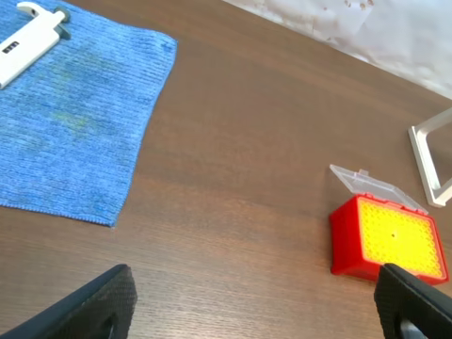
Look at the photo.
In the left-right direction, how far is the pipette at <13, 47> from the fingers?
Answer:
Left 28.0 cm.
Check the distance from my fingertips to the cloth at <56, 141>.
Answer:
31.0 cm.
gripper pushed 10 cm where it points... still short of the pipette at <13, 47>?
Answer:
Yes.
Can you tell me the distance from the gripper's fingers to the tip box at <391, 239>?
Answer:
30.3 cm.
In the gripper's frame, where vertically is the pipette at <13, 47> compared with the gripper's line of pointing?
Answer:
Up 4.6 cm.
